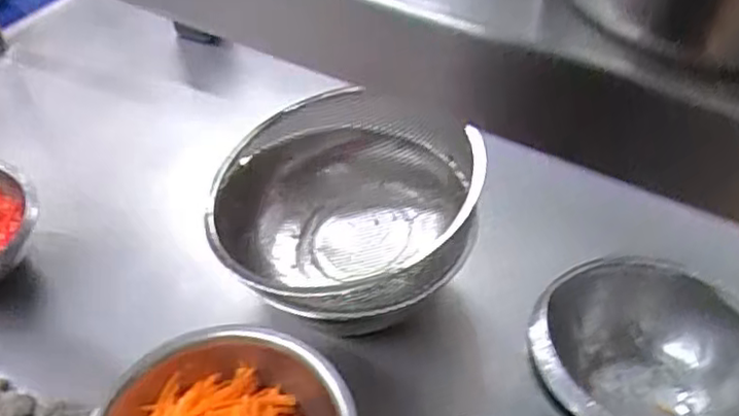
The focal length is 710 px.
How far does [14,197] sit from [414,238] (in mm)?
383

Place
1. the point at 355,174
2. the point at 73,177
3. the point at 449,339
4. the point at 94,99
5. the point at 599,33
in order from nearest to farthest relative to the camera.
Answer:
the point at 599,33 → the point at 449,339 → the point at 355,174 → the point at 94,99 → the point at 73,177

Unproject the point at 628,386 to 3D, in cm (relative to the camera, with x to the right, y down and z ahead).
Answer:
(20.6, 14.2, 55.7)

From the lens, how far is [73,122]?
948 millimetres

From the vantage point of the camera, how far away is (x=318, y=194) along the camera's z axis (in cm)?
65.7

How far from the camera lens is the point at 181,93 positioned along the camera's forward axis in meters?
0.842

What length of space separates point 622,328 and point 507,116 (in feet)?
0.642

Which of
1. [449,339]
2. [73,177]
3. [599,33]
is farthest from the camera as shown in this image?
[73,177]

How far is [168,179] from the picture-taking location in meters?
0.981

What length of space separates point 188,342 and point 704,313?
1.306 feet

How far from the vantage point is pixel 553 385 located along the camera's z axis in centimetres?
47.6

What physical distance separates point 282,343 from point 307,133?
209 mm

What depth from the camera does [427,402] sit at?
0.611 meters

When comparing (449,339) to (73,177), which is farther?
(73,177)

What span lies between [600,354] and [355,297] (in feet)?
0.703

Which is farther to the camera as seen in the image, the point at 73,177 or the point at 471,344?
the point at 73,177

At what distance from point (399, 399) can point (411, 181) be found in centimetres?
19.3

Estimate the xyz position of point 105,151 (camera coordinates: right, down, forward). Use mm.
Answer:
(-353, -75, 962)

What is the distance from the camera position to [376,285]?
51.4cm

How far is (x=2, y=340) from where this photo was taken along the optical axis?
0.643 metres

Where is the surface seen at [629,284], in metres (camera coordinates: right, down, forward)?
(0.206, 0.061, 0.556)

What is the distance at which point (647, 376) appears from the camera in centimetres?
56.8

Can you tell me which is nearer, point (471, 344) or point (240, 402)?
point (240, 402)
